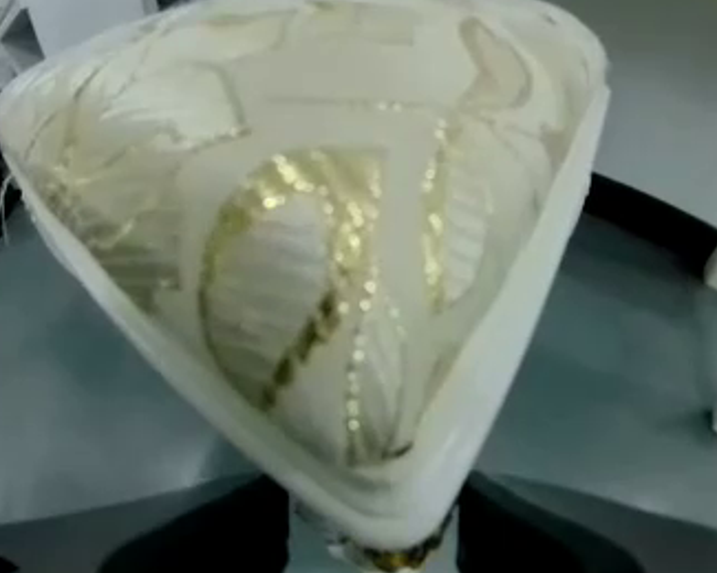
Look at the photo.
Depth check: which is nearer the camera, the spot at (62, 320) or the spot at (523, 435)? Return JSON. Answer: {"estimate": "spot at (523, 435)"}
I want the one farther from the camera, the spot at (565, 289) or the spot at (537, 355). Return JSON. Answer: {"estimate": "spot at (565, 289)"}
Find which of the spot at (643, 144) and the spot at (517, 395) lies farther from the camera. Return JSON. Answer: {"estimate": "spot at (643, 144)"}
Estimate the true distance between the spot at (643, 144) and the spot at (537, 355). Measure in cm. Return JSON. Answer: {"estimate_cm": 51.9}
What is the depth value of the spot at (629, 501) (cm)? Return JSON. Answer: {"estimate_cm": 31.4}
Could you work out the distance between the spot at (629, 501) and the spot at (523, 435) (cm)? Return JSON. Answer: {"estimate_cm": 18.0}
